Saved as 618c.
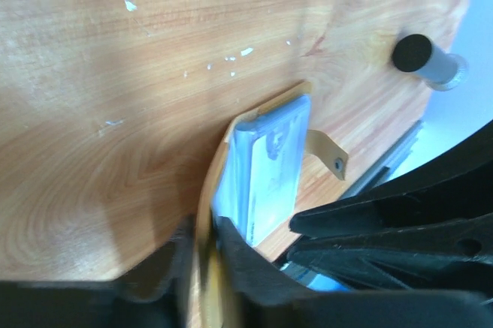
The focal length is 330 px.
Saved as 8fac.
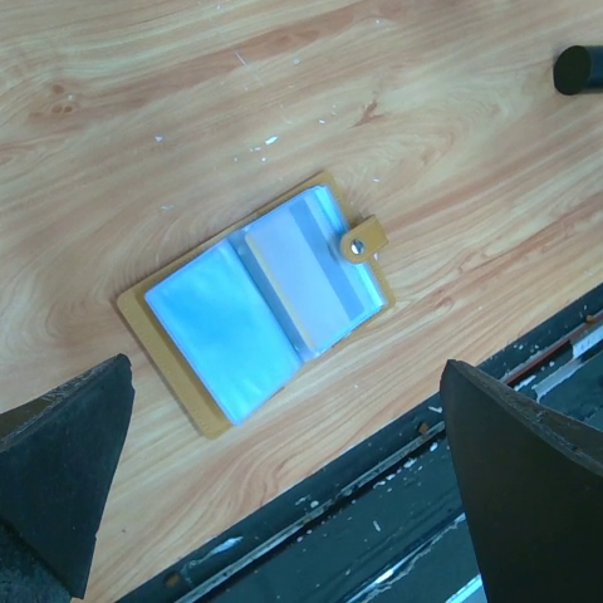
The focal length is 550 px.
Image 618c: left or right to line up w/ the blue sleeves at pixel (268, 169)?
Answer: right
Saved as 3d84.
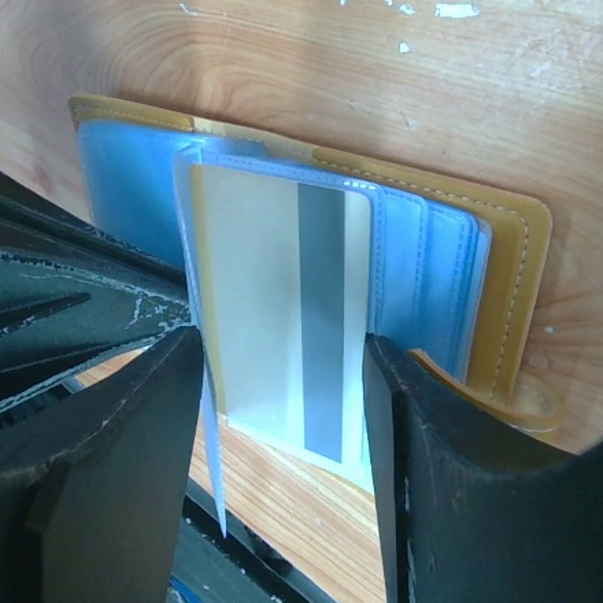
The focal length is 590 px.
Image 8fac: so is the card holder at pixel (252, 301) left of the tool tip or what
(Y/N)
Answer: Y
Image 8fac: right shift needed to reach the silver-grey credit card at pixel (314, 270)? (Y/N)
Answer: Y
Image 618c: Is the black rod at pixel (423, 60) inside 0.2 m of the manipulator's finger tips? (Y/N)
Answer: N
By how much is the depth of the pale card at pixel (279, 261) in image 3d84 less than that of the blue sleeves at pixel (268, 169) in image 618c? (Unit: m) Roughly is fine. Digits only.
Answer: 0.04
